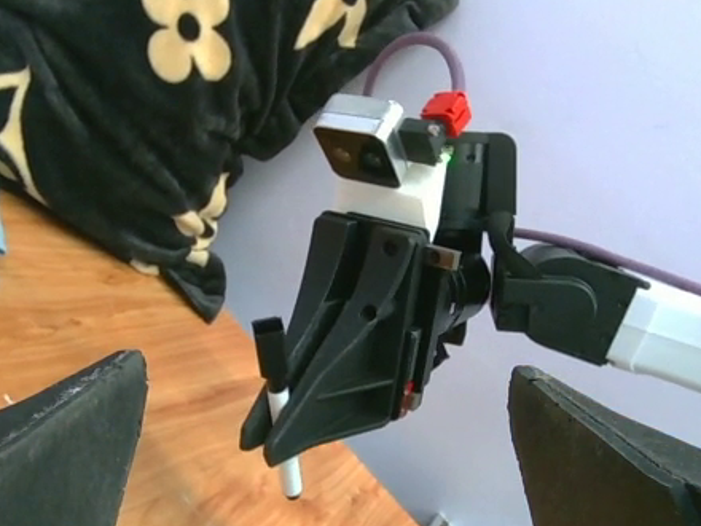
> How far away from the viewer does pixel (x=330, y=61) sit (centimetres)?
72.2 cm.
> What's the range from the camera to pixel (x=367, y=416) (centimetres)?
31.4 cm.
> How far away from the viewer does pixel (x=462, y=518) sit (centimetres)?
77.3 cm.
